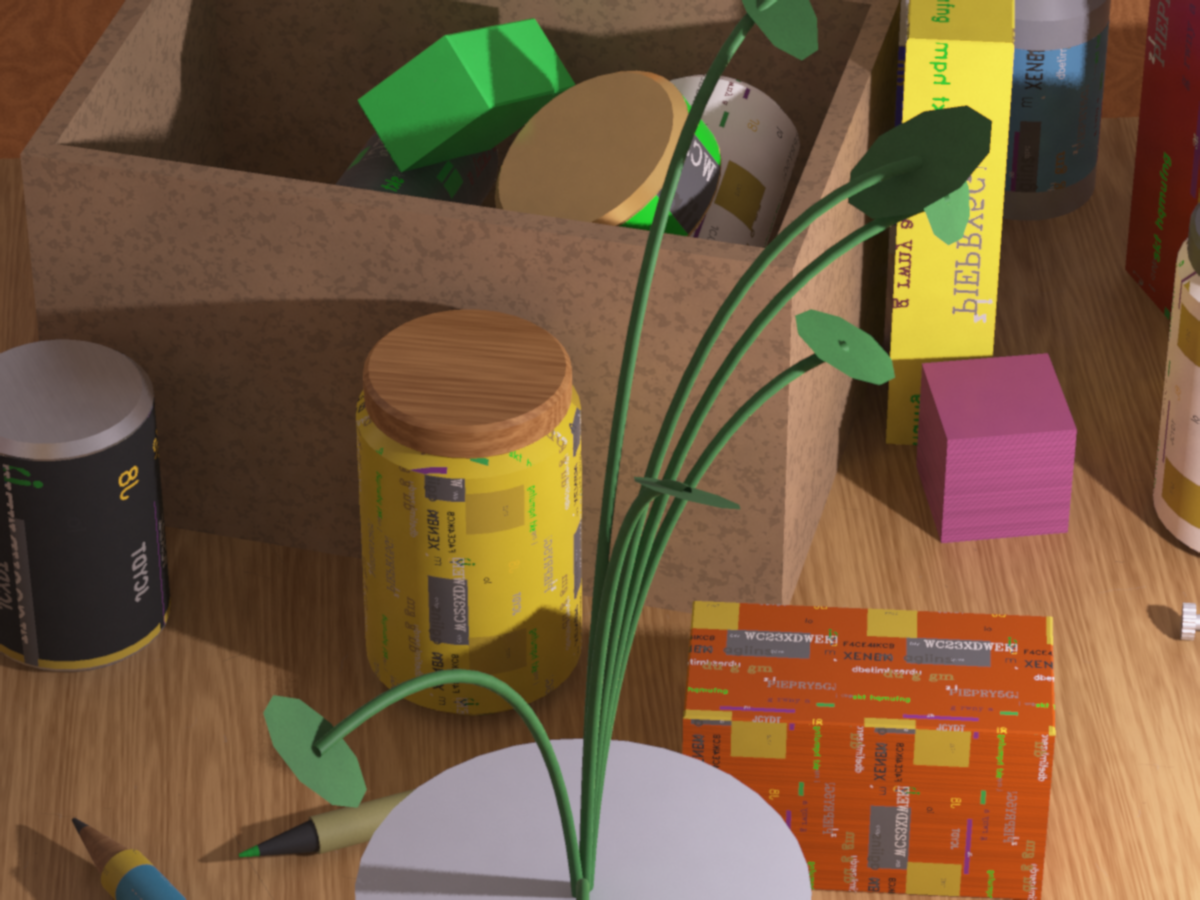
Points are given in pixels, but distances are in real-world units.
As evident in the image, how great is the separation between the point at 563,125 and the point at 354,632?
0.698ft

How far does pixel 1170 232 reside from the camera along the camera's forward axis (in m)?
1.75

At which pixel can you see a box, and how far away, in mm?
(884, 739), 1444 mm

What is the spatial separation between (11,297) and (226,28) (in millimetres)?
155

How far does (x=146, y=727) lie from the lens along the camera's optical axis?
61.49 inches

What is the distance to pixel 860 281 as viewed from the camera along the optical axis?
5.484 ft

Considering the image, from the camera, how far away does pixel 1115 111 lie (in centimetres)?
221.4

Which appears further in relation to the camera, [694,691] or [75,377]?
[75,377]

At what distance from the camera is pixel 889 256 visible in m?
1.81

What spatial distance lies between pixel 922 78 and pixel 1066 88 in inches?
8.50

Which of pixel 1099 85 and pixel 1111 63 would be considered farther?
pixel 1111 63

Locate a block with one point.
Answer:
(995, 448)

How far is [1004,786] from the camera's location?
4.769 feet

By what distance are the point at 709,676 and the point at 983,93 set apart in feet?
0.91

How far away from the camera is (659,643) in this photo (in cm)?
160.1

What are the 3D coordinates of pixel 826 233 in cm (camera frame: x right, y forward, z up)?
(8.6, 156.8, 8.2)

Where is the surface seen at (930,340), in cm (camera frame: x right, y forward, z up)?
(13.4, 166.9, 4.4)

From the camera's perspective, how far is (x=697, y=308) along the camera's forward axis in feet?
5.01

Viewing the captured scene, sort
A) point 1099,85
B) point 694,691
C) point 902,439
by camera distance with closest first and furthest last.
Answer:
point 694,691 → point 902,439 → point 1099,85
